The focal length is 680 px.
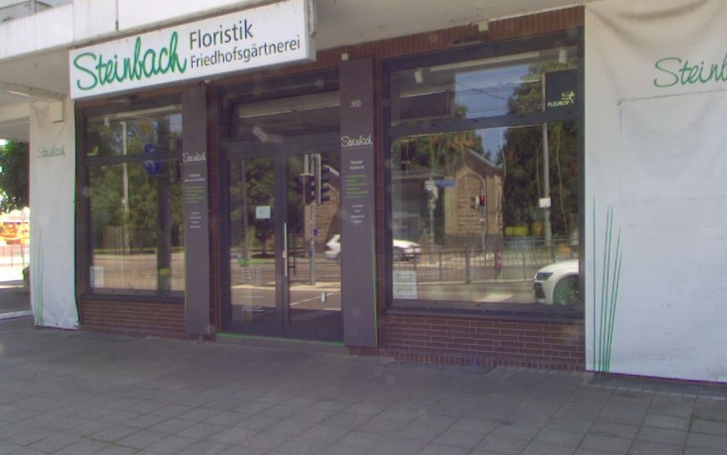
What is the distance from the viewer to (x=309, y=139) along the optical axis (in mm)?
7907

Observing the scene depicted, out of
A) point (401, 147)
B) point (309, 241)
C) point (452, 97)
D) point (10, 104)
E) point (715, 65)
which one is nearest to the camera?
point (715, 65)

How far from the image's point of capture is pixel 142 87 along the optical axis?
22.1 ft

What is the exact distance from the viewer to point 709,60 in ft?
19.4

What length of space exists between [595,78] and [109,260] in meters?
6.99

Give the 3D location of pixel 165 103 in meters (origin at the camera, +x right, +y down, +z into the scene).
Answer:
(-2.65, -1.58, 9.00)

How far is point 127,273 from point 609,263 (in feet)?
21.6

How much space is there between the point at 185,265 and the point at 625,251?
202 inches

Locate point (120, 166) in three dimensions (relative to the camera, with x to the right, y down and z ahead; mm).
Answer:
(-3761, -898, 10375)

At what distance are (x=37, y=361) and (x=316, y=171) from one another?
8449 mm

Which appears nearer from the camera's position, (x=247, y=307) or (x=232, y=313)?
(x=232, y=313)

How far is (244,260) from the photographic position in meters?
8.37

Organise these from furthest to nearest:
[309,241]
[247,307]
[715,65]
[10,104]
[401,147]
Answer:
[309,241] → [10,104] → [247,307] → [401,147] → [715,65]

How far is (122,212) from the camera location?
9.76 metres

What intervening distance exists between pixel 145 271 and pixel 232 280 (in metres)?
2.10

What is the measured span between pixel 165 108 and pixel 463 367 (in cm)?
526

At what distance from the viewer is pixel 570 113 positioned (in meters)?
6.53

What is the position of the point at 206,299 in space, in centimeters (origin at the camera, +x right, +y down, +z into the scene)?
(-196, 87, 839)

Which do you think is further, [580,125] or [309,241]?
[309,241]

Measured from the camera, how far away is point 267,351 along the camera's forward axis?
7.76 m

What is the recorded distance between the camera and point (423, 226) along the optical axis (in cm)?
777

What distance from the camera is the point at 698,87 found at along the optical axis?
5959 mm
